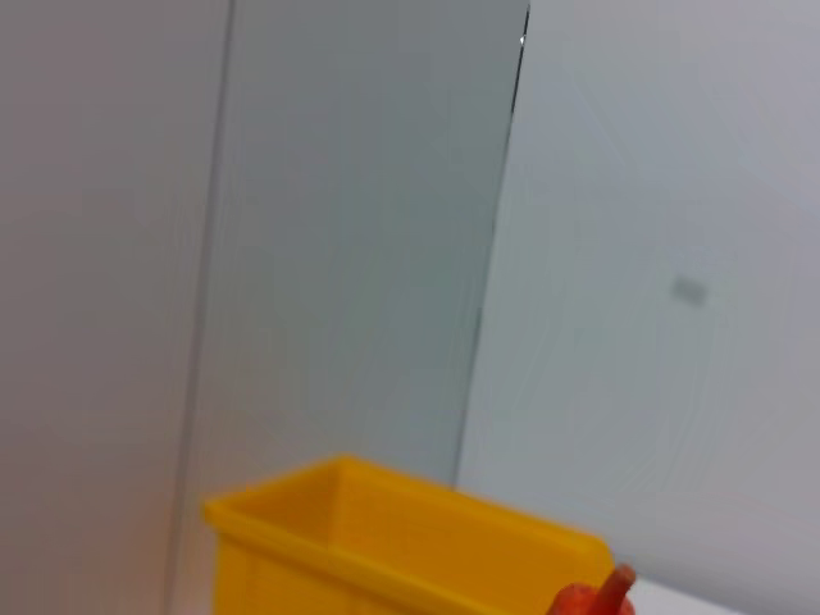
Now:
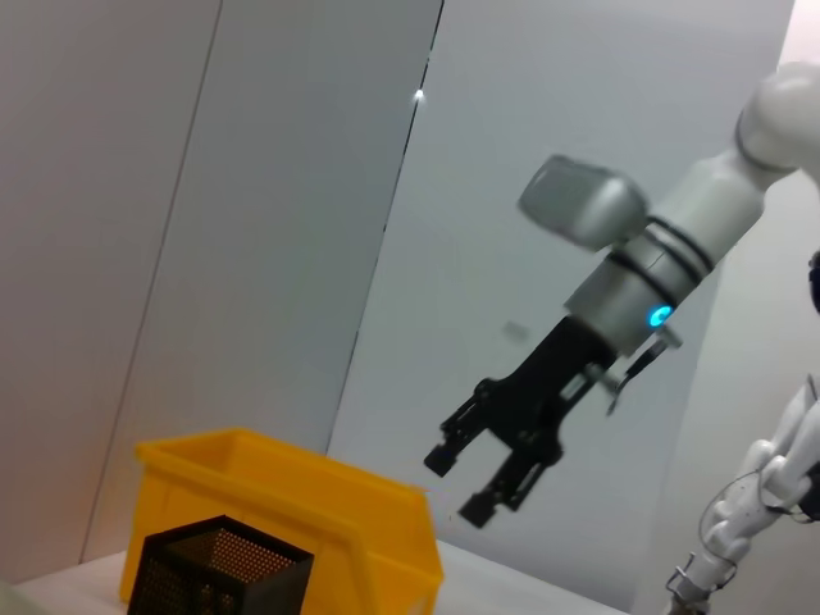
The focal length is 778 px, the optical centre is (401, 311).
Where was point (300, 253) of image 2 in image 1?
[400, 219]
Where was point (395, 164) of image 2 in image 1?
[508, 96]
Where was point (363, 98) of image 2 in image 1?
[460, 9]
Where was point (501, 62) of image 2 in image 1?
out of view
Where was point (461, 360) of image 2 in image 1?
[619, 334]
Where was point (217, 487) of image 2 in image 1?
[315, 564]
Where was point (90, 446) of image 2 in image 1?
[150, 506]
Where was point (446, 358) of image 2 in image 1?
[598, 332]
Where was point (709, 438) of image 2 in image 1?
out of view
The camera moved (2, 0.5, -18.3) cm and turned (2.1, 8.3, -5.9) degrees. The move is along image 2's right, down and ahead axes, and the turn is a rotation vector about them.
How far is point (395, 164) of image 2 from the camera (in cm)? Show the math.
Same point in image 1: (508, 96)
Lens distortion: small
With the camera's turn undone = (508, 96) rotated by (-2.1, -8.3, 5.9) degrees = (414, 135)
Parallax in y = 135 − 164 = -29 px
Pixels from centre = 135 − 311 = -176 px
Depth = (focal length × move down − pixels from centre × move ahead) / parallax = (778 × 0.5 − (-176) × (-18.3)) / (-29) = (389 − 3220.8) / (-29) = -2831.8 / (-29) = 97.6 cm
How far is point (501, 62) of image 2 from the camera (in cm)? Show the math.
Same point in image 1: out of view, so can't triangulate
Estimated depth ≈ 95.8 cm
